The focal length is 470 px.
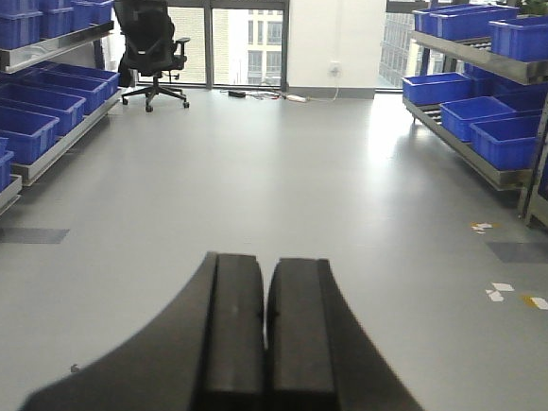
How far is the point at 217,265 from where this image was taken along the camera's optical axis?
4.22 inches

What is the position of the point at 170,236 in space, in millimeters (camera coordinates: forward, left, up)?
(2065, 459, -139)

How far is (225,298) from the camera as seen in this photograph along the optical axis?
9.8cm

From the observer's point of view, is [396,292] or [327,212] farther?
[327,212]

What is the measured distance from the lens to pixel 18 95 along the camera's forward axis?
9.206 ft

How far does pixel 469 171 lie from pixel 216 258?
3083 mm

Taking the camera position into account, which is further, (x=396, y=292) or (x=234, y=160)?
(x=234, y=160)

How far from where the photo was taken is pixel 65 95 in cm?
283.1

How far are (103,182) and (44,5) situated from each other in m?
0.957

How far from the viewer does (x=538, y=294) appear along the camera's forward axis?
5.868ft

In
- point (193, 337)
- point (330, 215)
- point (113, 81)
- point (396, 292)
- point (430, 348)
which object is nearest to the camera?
point (193, 337)

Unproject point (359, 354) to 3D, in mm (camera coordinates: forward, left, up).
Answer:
(83, -15, -26)

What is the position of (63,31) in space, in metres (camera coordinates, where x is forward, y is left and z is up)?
(2.575, 1.186, 0.982)

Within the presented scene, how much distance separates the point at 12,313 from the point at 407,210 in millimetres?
1797

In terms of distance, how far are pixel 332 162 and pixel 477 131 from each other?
0.878m

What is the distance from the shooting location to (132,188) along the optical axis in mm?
2533

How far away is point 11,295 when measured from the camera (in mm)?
1646

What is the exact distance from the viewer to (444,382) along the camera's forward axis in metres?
1.391

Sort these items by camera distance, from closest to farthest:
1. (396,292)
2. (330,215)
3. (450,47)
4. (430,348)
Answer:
(430,348), (396,292), (330,215), (450,47)

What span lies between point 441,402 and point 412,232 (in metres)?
0.978

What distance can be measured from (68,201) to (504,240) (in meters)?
2.087

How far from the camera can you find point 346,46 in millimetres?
4633
